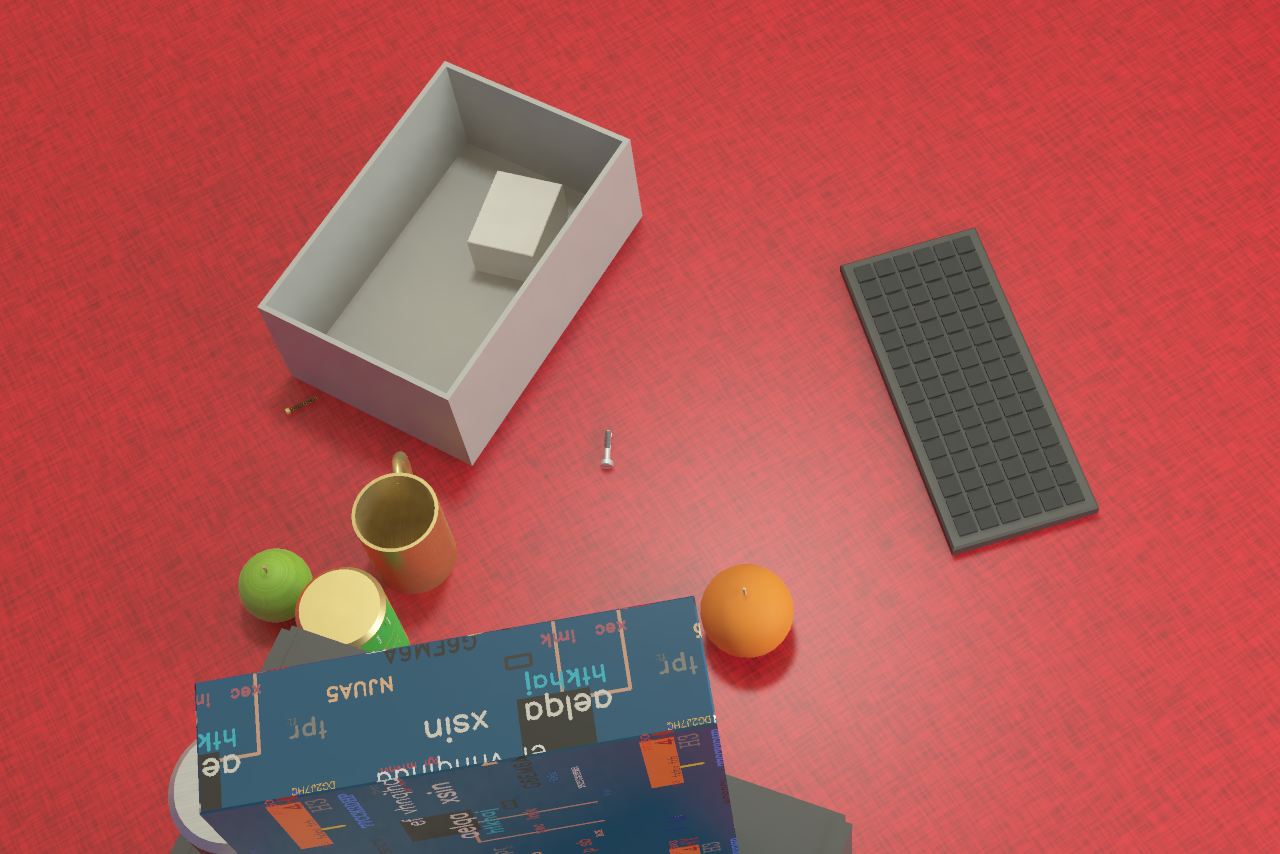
distance from camera to the bolt at pixel [607, 452]? Roughly is fine.

~1.7 m

Camera-to-box at pixel [516, 225] range? Roughly is fine.

~1.8 m

Estimate how far from the lens the point at [1035, 475] is. Roughly is fine.

~1.7 m

How much distance separates the camera from the point at [169, 411]? Roughly is fine.

~1.8 m

Is the mug at pixel [401, 523] at less than 0.8 m from the camera?

no

How far back from the lens is the keyboard at pixel [967, 392]? Roughly is fine.

~1.7 m

